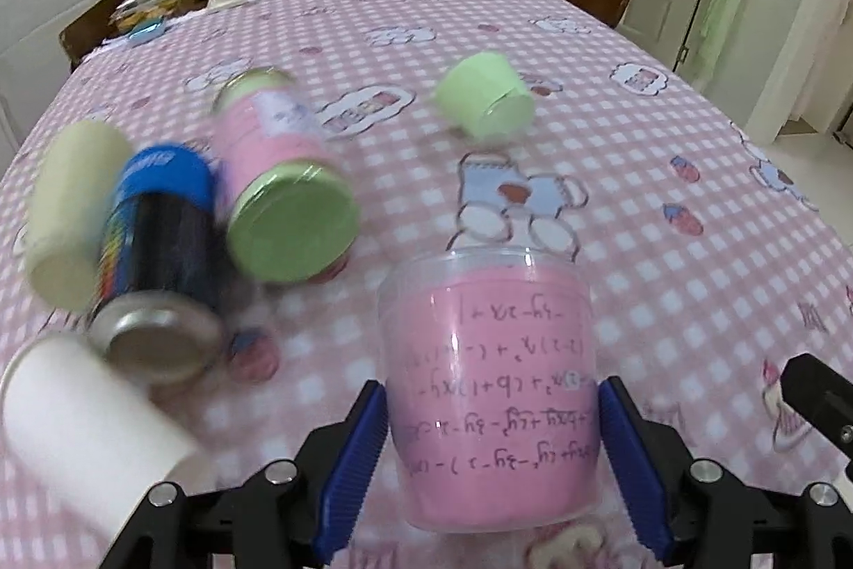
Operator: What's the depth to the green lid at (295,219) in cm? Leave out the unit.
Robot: 17.7
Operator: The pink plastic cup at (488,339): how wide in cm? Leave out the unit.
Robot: 5.5
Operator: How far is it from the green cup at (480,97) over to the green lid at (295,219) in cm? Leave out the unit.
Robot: 14.5
